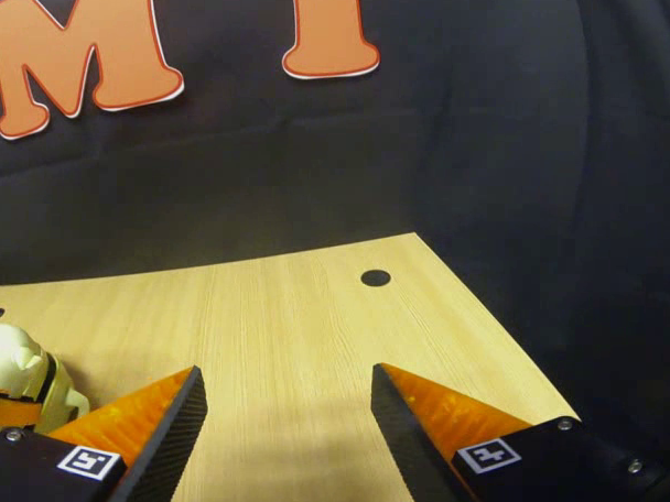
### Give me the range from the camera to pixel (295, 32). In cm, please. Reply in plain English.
Pixel (295, 32) sits about 42.7 cm away.

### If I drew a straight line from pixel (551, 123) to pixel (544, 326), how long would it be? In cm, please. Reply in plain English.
About 46.9 cm.

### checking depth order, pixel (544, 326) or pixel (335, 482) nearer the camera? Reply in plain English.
pixel (335, 482)

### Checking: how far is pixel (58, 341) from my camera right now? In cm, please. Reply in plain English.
Depth: 46.0 cm.

